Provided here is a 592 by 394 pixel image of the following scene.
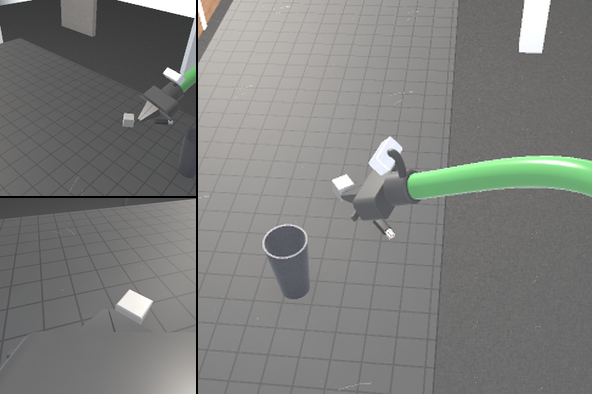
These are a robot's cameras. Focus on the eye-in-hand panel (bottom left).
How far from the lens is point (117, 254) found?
278 millimetres

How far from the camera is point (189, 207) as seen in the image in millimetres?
462

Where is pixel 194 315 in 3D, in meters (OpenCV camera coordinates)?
(0.125, 0.026, 0.184)

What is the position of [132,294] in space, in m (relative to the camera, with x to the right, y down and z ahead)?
(0.041, -0.002, 0.166)

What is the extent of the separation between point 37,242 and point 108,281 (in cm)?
19.5

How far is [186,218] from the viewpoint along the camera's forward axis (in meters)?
0.404

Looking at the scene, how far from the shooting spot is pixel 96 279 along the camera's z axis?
22.9 centimetres

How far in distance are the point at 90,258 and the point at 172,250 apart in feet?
0.559

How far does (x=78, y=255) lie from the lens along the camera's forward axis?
0.275 m

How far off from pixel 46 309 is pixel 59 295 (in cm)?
2.8

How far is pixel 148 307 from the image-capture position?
155 millimetres

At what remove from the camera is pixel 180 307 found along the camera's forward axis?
7.57 inches

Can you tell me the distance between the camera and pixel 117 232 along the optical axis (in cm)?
34.4

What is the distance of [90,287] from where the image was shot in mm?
217

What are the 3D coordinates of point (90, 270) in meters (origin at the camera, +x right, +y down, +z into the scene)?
(-0.014, -0.045, 0.245)

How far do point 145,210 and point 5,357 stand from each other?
51.9 cm
